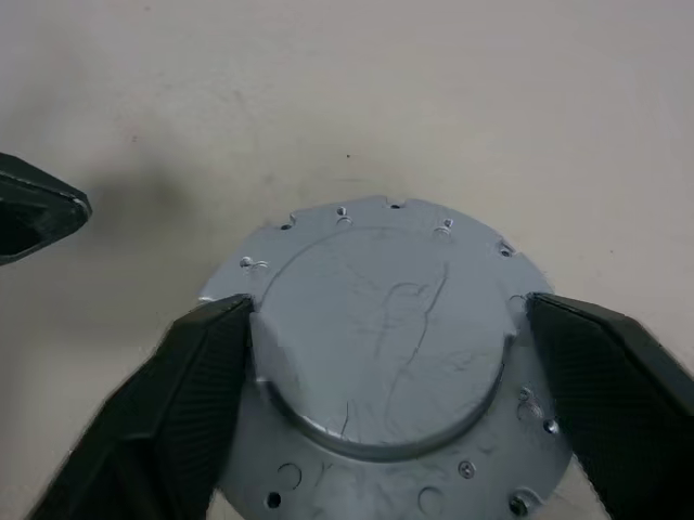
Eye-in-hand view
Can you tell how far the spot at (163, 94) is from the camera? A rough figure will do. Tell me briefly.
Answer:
8 inches, roughly.
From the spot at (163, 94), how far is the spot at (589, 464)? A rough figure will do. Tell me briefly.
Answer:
Somewhere around 8 inches.
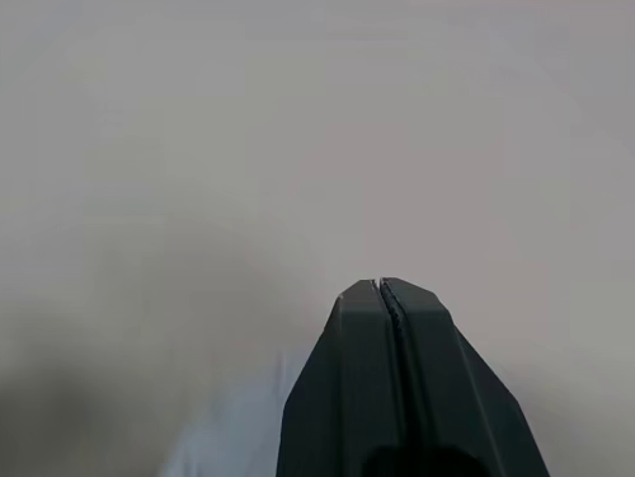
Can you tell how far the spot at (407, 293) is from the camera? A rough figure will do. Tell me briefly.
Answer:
3 inches, roughly.
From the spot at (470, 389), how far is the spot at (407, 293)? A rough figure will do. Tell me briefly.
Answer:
Somewhere around 1 inch.
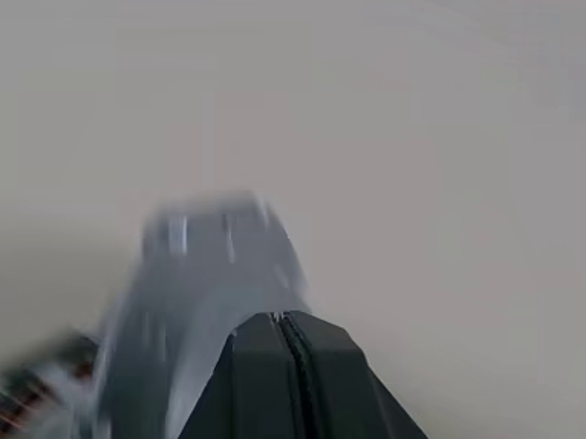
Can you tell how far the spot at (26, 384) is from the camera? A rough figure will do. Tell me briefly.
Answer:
6 inches, roughly.
